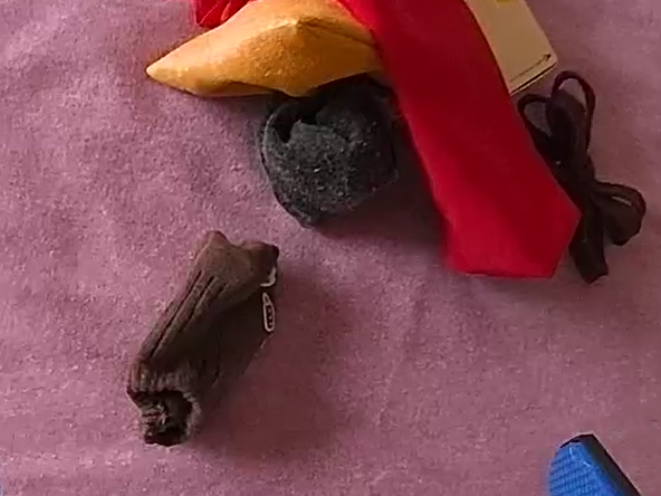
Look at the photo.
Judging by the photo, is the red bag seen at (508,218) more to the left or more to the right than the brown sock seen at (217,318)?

right

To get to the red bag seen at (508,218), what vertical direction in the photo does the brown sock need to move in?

up

